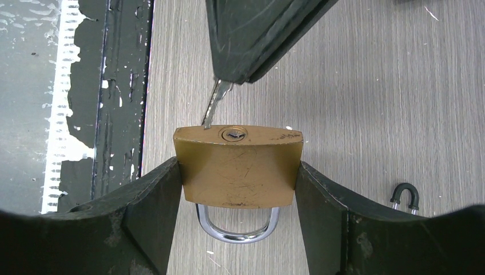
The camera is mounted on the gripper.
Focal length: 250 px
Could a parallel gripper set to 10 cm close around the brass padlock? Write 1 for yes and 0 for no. 1
